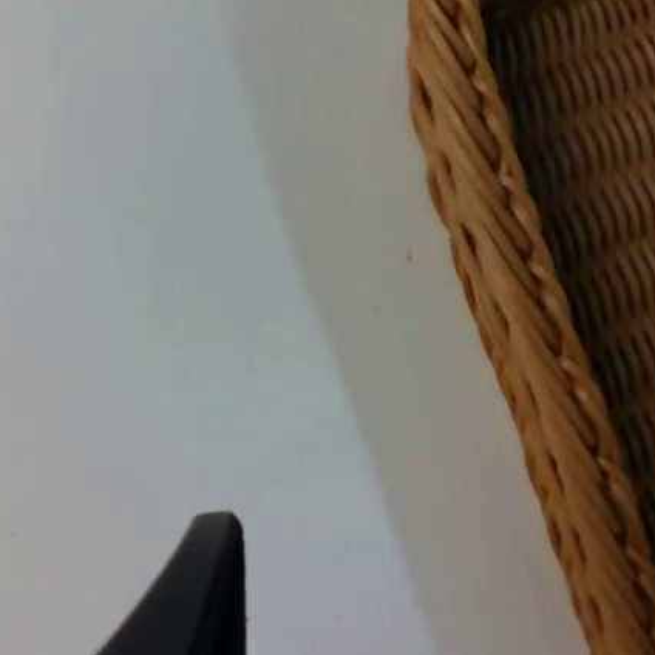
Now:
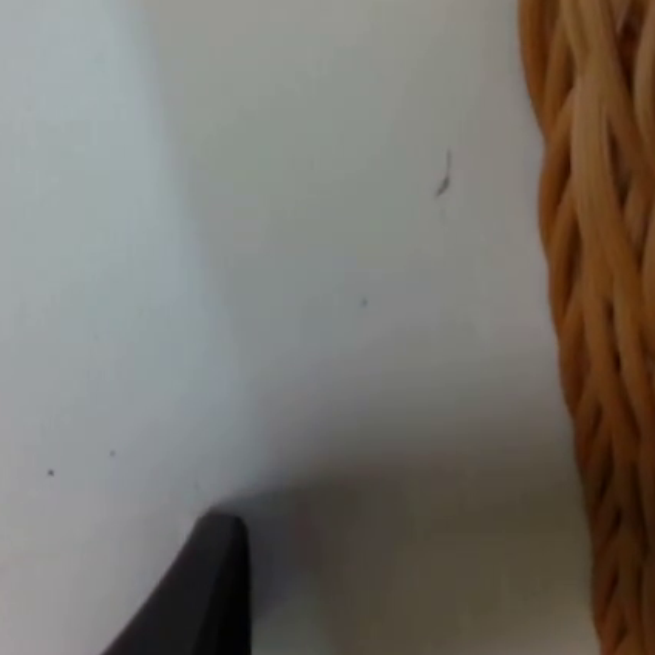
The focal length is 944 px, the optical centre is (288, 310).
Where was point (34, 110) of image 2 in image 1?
[240, 224]
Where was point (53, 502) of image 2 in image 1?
[249, 370]
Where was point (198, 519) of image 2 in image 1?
on the gripper
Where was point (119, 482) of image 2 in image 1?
[274, 365]
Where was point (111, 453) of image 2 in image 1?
[271, 352]
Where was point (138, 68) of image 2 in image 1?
[275, 209]
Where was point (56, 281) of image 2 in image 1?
[248, 284]
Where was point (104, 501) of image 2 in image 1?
[269, 372]
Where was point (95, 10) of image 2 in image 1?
[260, 191]
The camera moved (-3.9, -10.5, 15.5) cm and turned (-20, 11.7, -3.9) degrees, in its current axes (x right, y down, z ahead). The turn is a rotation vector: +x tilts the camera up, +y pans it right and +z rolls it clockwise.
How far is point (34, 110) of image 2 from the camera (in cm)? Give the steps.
In image 1: (240, 224)
Lens distortion: small
Without the rotation = (240, 224) rotated by (20, -11.7, 3.9) degrees = (44, -156)
Parallax in y = -156 - 110 = -266 px
Pixels from centre = -156 - 310 = -466 px
Depth = (focal length * move down - pixels from centre * move ahead) / parallax = (944 * (-10.5) - (-466) * 15.5) / (-266) = (-9912 - (-7223)) / (-266) = -2689 / (-266) = 10.1 cm
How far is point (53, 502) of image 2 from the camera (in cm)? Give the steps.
In image 1: (249, 370)
Lens distortion: small
Without the rotation = (249, 370) rotated by (20, -11.7, 3.9) degrees = (51, 18)
Parallax in y = 18 - 502 = -484 px
Pixels from centre = 18 - 310 = -292 px
Depth = (focal length * move down - pixels from centre * move ahead) / parallax = (944 * (-10.5) - (-292) * 15.5) / (-484) = (-9912 - (-4526)) / (-484) = -5386 / (-484) = 11.1 cm
